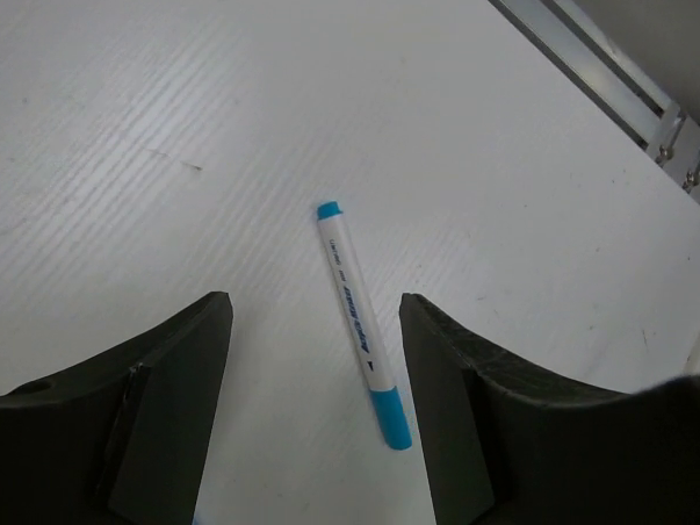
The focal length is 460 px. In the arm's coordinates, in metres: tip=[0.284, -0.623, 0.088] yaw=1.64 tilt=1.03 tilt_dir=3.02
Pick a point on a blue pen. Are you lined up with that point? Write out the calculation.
Blue pen: at (362, 322)
Spot straight below the gripper: (279, 303)
Offset right in the image ≈ 0.039 m
Offset up in the image ≈ -0.010 m
Image right, in the arm's axes = (cos(yaw), sin(yaw)) = (cos(1.64), sin(1.64)) = (-0.069, 0.998)
Image up, in the arm's axes = (-sin(yaw), cos(yaw)) = (-0.998, -0.069)
Move = offset right * image right + offset up * image up = 0.039 * (-0.069, 0.998) + (-0.010) * (-0.998, -0.069) = (0.007, 0.040) m
New position = tip + move = (0.284, -0.623) + (0.007, 0.040) = (0.291, -0.583) m
Distance to move = sqrt(0.007^2 + 0.040^2) = 0.041 m
Lined up (within 0.02 m)? 0.041 >= 0.02, so no
